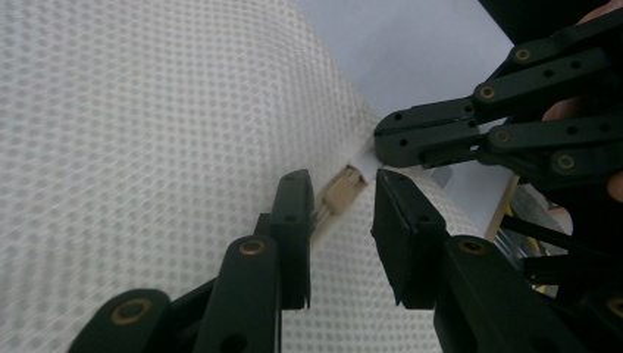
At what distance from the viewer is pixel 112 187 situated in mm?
103

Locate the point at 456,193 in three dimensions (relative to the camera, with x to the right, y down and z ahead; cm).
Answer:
(8.1, 0.9, 17.8)

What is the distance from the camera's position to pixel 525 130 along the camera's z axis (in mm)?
118

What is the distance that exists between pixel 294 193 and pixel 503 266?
5.1cm

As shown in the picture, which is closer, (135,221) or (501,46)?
(135,221)

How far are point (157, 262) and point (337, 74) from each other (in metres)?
0.11

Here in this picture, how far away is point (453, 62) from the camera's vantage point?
0.21 metres

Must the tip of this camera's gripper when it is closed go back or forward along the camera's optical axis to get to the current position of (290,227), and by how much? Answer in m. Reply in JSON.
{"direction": "back", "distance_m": 0.034}

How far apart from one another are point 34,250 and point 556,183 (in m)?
0.17

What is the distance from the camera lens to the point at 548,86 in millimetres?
118

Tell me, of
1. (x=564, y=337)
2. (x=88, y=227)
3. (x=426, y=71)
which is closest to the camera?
(x=564, y=337)

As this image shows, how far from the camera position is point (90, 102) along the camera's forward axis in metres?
0.11

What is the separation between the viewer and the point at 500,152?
0.12 meters

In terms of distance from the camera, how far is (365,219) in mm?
131

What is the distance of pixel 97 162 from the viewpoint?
103 millimetres

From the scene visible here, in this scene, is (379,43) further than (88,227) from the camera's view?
Yes

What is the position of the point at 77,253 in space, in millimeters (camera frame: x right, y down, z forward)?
(-70, 23, 94)

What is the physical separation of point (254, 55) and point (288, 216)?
85 millimetres

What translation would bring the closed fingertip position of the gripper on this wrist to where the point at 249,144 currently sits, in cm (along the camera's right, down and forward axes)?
(-2.9, -0.8, 1.6)

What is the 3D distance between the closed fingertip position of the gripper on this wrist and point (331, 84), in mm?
55

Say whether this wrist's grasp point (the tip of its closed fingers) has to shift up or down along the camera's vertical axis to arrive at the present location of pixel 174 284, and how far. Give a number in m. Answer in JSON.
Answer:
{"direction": "down", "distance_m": 0.035}

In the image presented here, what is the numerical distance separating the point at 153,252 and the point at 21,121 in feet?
0.19

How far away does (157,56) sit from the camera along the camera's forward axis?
121 millimetres

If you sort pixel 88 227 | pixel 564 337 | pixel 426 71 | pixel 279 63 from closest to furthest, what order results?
pixel 564 337, pixel 88 227, pixel 279 63, pixel 426 71

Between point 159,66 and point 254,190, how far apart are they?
6.2 centimetres

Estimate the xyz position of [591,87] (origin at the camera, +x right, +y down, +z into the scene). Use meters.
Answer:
(0.106, -0.034, 0.120)

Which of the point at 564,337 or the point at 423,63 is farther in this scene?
the point at 423,63
